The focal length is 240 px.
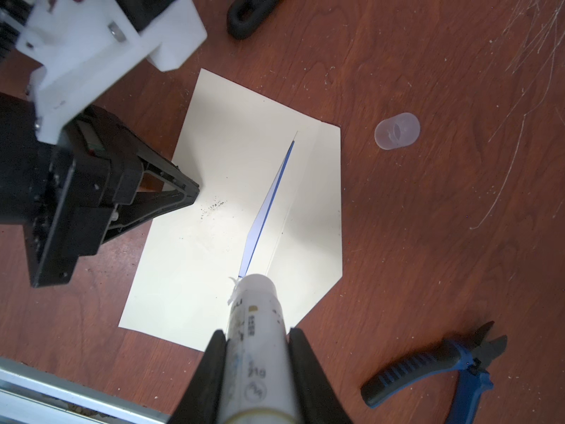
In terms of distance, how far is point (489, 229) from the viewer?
0.26 metres

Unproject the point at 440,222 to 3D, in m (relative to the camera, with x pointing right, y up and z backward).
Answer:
(0.153, -0.010, -0.252)

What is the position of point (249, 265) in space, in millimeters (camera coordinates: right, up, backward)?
(-32, -46, -216)

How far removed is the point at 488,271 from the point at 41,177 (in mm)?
368

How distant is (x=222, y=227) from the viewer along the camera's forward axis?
20.7 centimetres

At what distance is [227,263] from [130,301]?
0.300ft

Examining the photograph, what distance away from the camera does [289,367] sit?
0.07 metres

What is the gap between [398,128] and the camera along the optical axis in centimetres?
20.6

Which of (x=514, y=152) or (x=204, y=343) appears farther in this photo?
(x=514, y=152)

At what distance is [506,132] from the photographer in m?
0.26

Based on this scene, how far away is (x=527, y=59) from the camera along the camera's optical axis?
0.25 m

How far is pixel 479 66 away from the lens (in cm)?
24.1

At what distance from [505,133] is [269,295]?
28.5cm

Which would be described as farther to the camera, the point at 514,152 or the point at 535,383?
the point at 535,383

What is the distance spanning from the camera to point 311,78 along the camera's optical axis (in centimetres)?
21.0

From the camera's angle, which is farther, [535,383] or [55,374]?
[535,383]

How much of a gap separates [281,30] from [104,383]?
0.33 m
